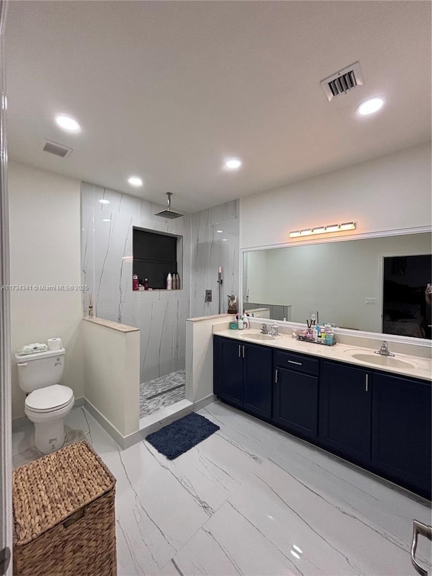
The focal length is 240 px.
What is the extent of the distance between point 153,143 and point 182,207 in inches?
68.1

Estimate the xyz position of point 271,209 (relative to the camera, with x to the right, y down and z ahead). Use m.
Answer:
(0.70, -0.99, 3.01)

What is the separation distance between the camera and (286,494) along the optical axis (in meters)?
1.67

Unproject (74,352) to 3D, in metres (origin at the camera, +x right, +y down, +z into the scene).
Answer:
(-1.65, 0.76, 2.79)

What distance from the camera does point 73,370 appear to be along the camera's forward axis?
2787 millimetres

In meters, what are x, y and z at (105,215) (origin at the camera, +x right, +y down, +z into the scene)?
(-1.39, -0.91, 3.00)

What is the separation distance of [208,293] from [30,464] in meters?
2.80

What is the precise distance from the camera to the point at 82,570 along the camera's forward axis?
1.01 m

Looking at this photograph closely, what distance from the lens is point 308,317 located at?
2705 mm

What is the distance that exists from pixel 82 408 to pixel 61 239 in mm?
1961

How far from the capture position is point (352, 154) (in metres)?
2.18

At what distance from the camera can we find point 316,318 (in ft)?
8.64

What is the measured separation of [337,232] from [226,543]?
2627mm

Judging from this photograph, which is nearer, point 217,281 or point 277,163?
point 277,163

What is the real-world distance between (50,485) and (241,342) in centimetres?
188

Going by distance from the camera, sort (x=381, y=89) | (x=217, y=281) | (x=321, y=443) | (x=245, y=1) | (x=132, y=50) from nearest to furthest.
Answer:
(x=245, y=1) < (x=132, y=50) < (x=381, y=89) < (x=321, y=443) < (x=217, y=281)

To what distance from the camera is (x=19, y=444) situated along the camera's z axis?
214 cm

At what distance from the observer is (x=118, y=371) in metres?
2.19

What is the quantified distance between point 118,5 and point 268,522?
282 centimetres

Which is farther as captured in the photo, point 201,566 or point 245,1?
point 201,566

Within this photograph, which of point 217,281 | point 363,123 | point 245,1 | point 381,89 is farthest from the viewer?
point 217,281

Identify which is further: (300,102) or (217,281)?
(217,281)

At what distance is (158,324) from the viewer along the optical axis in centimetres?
364
